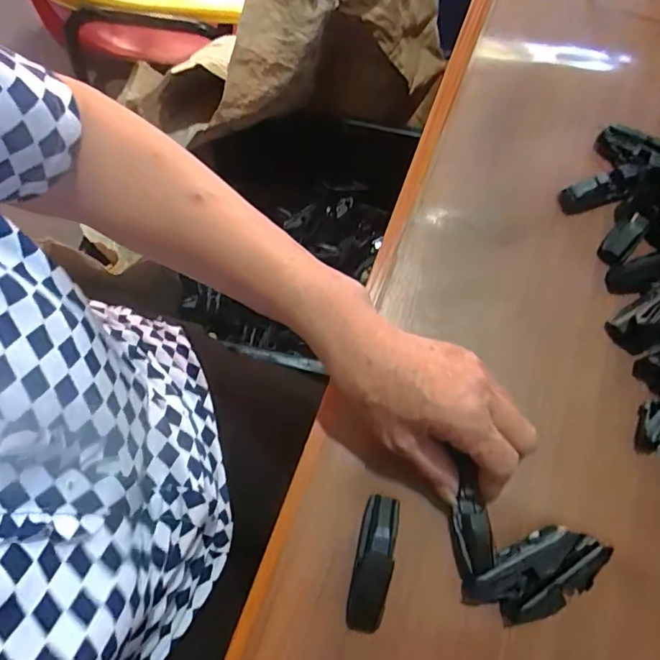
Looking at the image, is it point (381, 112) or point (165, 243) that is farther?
point (381, 112)

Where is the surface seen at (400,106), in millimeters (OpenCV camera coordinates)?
(116, -370, 824)

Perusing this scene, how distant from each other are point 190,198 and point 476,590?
28.9cm

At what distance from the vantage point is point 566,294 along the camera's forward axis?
1.240ft

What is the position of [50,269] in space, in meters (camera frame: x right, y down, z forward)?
(-0.159, -0.035, 0.283)

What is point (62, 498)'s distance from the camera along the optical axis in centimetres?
25.5

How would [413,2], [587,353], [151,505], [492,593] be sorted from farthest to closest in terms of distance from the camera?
[413,2], [587,353], [151,505], [492,593]

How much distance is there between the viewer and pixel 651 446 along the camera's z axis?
333 millimetres

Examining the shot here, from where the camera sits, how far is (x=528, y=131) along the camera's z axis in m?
0.414

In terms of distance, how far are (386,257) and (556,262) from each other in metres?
0.131

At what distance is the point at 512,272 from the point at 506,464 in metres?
0.167

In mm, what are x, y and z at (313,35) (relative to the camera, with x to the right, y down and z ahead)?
(-19, -342, 578)

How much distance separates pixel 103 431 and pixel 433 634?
0.753 ft

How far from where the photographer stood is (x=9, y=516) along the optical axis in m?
0.226

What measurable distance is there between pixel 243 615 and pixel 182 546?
60 mm

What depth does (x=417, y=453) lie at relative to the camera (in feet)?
0.951

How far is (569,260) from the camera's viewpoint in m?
0.384

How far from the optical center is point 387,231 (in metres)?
0.392

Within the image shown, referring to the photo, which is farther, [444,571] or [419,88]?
[419,88]

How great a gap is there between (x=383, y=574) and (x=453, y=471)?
0.072 meters

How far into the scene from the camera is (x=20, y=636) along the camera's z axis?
0.699 ft

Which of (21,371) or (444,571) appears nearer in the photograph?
(21,371)

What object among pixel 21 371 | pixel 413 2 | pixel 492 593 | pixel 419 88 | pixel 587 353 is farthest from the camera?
pixel 419 88
